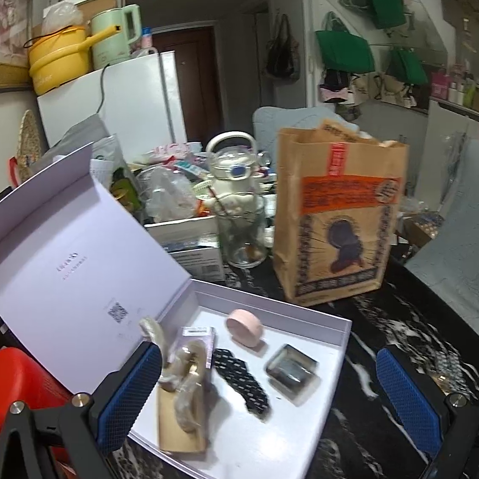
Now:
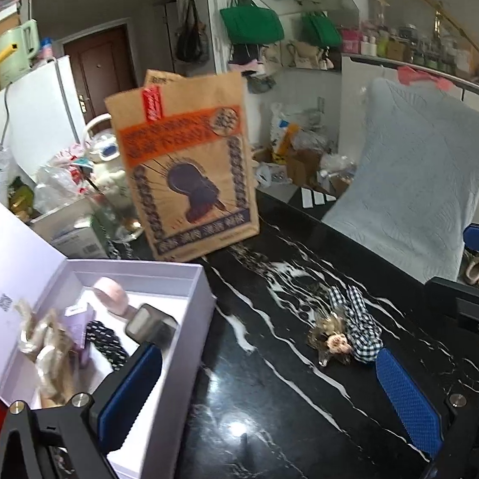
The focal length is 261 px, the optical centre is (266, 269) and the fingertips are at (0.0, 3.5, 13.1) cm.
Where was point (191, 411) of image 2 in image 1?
[319, 445]
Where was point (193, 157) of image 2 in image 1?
[354, 217]
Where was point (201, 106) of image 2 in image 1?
[375, 173]
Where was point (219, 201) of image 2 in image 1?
[360, 259]
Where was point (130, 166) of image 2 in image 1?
[300, 215]
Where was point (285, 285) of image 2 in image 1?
[401, 342]
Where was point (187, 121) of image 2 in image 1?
[359, 184]
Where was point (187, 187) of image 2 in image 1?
[340, 241]
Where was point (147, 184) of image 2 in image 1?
[310, 233]
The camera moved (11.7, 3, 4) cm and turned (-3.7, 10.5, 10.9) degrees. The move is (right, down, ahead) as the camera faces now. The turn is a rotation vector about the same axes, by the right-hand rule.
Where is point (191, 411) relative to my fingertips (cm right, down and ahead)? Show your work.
Same point in image 1: (319, 445)
Lens distortion: too large to triangulate
Depth ≈ 21.4 cm
Right of the camera ≈ -7.2 cm
Down from the camera ≈ 13.5 cm
Offset = (right, down, depth) - fingertips = (-7.2, 13.5, 21.4) - (0.0, 3.5, 13.1) = (-7.2, 10.0, 8.3) cm
Would closing now pinch that exact spot? no
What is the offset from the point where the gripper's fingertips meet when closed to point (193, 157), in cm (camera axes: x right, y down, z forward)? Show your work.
Same point in image 1: (354, 217)
Lens distortion: too large to triangulate
Depth ≈ 26.6 cm
Right of the camera ≈ -8.2 cm
Down from the camera ≈ -12.5 cm
Offset = (right, down, depth) - fingertips = (-8.2, -12.5, 26.6) - (0.0, 3.5, 13.1) = (-8.2, -16.0, 13.5) cm
Would closing now pinch that exact spot? no
